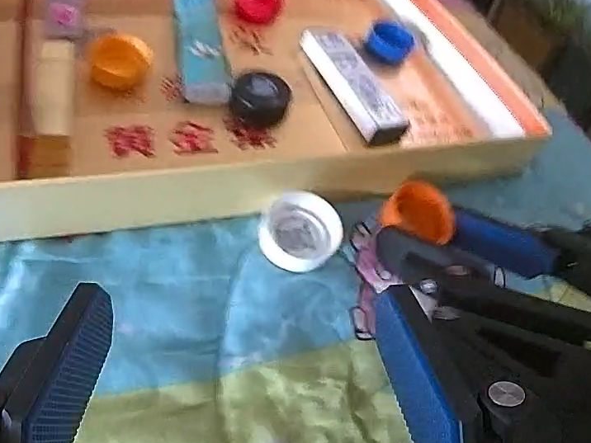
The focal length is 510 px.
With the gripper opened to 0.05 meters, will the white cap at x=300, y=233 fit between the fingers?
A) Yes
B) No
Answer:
A
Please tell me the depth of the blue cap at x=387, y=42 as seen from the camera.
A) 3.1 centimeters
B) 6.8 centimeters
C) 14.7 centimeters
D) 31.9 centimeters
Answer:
D
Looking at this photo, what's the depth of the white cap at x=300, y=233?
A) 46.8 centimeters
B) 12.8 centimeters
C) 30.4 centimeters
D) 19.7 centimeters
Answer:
D
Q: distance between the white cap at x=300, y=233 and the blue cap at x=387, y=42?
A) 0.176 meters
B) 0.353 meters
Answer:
A
